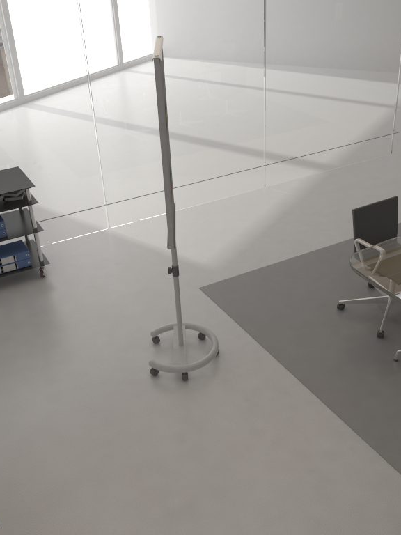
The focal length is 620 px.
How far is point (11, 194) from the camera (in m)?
5.204
